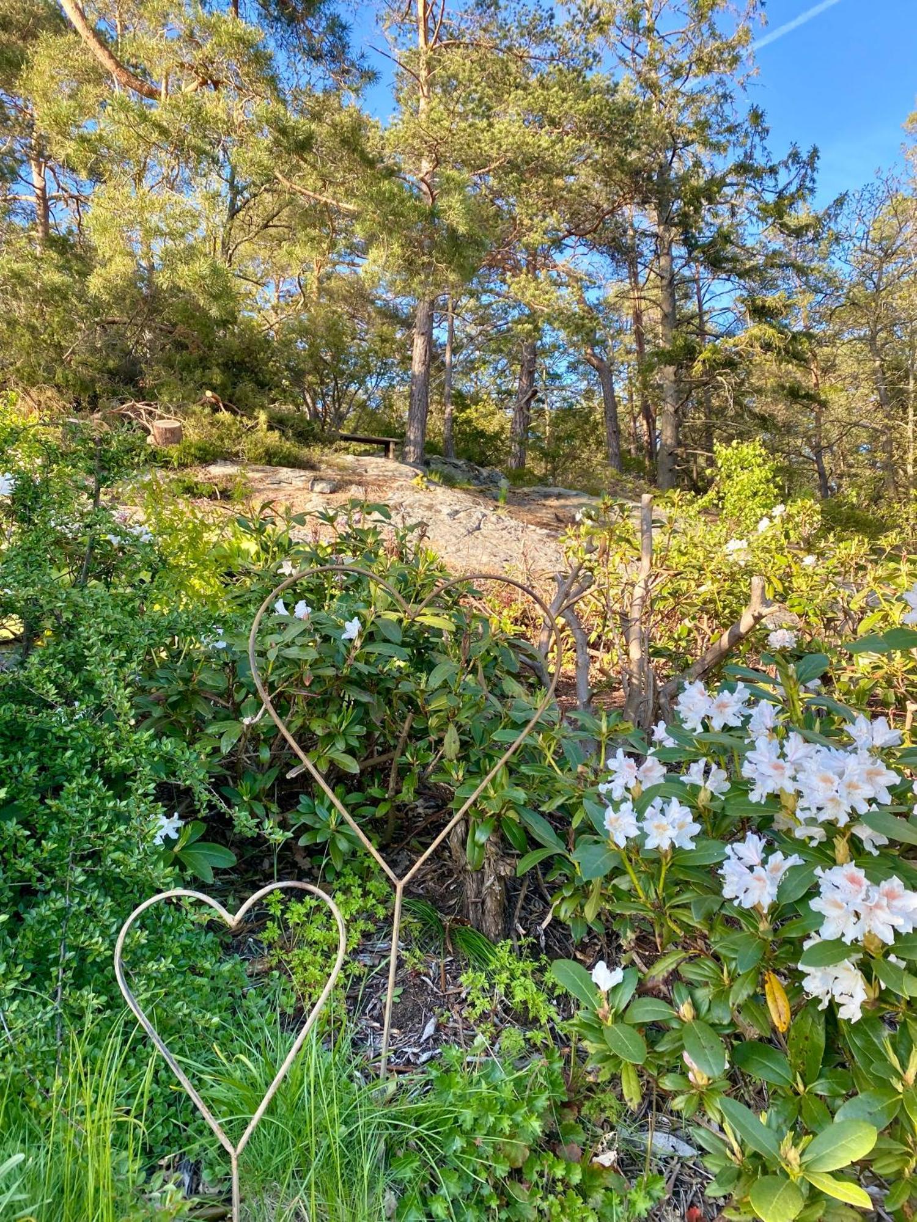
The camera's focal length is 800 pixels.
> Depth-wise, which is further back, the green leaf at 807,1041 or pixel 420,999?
pixel 420,999
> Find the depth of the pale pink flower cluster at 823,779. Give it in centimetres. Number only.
93
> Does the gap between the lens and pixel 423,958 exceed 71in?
no
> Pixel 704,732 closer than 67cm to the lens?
no
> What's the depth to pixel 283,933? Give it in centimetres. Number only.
135
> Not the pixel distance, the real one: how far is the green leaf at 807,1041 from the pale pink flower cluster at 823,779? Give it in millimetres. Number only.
320
